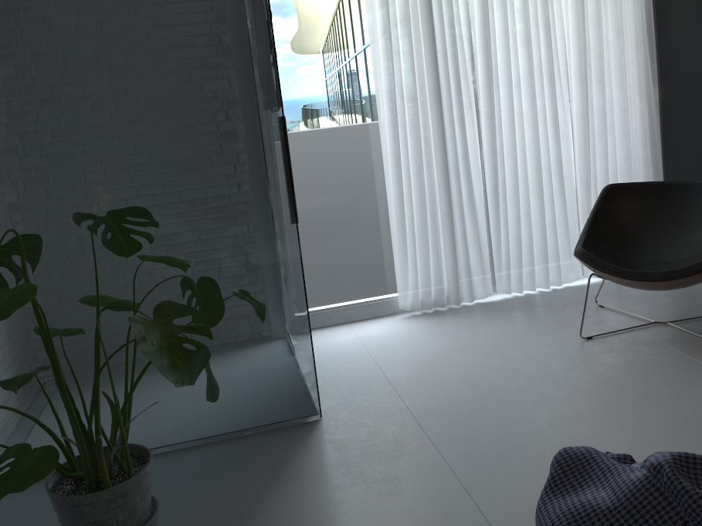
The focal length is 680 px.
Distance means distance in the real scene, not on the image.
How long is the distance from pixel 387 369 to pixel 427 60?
1799mm

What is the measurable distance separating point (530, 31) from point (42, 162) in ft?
9.20

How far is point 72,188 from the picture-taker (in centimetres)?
257

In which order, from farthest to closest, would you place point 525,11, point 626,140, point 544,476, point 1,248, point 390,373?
point 626,140 → point 525,11 → point 390,373 → point 544,476 → point 1,248

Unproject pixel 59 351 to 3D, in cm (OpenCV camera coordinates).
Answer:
(-111, 33, 268)

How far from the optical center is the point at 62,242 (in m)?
2.60

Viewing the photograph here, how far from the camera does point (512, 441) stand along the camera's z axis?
2569 millimetres

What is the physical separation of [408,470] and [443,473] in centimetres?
12

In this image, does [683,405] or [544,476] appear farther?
[683,405]

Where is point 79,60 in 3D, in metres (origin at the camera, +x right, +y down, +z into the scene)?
(-1.00, -0.75, 2.48)

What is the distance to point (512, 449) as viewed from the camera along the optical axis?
2510mm

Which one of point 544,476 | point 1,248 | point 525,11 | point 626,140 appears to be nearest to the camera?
point 1,248

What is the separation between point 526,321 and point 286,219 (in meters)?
1.69

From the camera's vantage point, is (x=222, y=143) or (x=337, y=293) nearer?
(x=222, y=143)

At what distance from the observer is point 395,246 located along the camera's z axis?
406cm

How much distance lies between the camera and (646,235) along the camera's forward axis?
144 inches

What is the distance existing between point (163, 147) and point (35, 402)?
3.58 feet

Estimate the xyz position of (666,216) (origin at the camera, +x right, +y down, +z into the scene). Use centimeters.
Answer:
(171, -25, 365)

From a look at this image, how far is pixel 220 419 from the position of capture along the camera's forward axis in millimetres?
2863

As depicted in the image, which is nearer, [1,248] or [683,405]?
[1,248]

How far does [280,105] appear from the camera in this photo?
8.76ft

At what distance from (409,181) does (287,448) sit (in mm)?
1819

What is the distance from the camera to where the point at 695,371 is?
293cm
